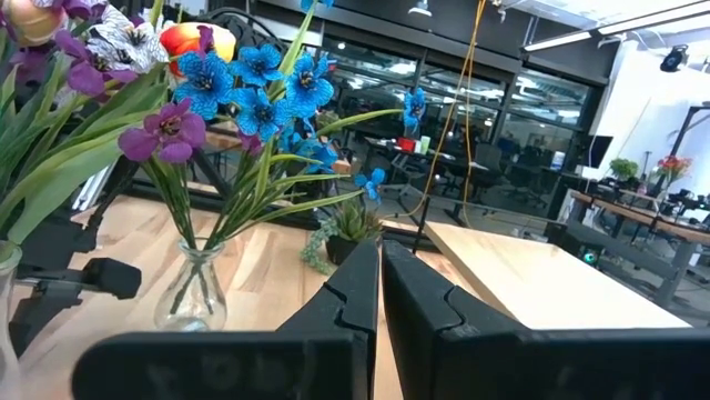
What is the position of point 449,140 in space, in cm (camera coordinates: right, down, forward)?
(117.0, -68.9, 441.9)

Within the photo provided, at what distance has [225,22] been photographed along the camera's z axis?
1.439 feet

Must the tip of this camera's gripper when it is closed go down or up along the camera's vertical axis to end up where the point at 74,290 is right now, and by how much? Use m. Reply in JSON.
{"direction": "down", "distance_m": 0.056}

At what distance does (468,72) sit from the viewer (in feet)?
13.923

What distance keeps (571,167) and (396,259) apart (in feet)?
14.096

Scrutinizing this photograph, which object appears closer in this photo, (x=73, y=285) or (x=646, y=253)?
(x=73, y=285)

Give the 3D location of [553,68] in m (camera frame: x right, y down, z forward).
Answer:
(2.381, -1.537, 4.305)

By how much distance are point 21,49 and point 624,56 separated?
17.971ft

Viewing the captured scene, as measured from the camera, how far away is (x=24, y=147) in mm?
197

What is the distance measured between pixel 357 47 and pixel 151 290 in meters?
4.132

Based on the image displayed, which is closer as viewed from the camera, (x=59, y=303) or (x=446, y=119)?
(x=59, y=303)

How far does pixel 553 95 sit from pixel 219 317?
16.180 ft

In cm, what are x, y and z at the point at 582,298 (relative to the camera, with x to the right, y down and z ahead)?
(21.1, 9.3, 33.1)

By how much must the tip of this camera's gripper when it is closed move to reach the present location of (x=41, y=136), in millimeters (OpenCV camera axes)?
(-190, -54, 98)

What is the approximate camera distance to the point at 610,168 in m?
3.319

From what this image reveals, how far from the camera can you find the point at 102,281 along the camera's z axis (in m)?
0.300

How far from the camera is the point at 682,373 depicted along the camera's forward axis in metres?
0.035

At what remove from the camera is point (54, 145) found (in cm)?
21.4

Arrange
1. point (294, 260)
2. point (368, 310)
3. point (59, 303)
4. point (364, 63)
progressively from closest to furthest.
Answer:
point (368, 310)
point (59, 303)
point (294, 260)
point (364, 63)

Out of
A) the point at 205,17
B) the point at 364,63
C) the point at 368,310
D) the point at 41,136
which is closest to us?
the point at 368,310

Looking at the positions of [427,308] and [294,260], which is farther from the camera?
[294,260]

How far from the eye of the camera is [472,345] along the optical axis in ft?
0.161

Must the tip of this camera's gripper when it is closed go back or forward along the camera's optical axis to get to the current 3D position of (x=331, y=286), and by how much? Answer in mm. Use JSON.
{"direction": "back", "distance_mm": 34}

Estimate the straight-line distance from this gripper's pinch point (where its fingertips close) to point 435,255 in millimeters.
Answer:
699

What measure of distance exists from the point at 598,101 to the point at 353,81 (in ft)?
9.922

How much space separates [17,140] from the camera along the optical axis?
19.3 centimetres

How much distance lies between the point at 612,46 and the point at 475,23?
67.55 inches
